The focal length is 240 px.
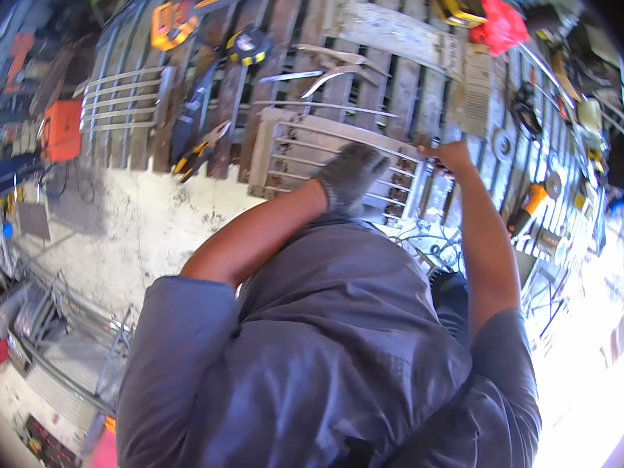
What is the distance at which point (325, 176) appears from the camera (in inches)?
17.78

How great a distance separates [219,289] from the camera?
26.2cm

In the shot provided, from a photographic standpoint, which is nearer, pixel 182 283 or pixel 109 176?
pixel 182 283

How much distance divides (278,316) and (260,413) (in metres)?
0.140

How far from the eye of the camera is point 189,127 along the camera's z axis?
0.438m

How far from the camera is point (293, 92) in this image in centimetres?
45.0

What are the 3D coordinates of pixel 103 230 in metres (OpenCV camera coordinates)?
(-1.675, -0.040, 1.389)

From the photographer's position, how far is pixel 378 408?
0.542ft

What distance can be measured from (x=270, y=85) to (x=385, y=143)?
0.932 ft

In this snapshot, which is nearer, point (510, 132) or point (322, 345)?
point (322, 345)

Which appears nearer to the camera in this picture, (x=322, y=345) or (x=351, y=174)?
(x=322, y=345)

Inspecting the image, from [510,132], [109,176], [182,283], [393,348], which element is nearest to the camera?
[393,348]

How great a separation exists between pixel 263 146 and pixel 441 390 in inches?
19.96

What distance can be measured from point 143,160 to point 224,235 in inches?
14.47

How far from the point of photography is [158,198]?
4.474 ft

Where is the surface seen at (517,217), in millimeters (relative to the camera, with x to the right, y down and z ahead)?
(704, -60, 590)

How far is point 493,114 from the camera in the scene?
457 millimetres

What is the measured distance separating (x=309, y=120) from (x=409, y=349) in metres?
0.456

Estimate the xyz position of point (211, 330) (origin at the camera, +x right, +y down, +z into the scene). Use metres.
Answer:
(-0.099, 0.095, 0.209)

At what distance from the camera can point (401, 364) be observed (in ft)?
0.642

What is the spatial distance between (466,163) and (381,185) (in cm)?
20.6

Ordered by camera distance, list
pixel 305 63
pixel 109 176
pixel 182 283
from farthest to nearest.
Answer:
pixel 109 176
pixel 305 63
pixel 182 283

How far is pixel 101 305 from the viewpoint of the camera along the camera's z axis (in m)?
1.668
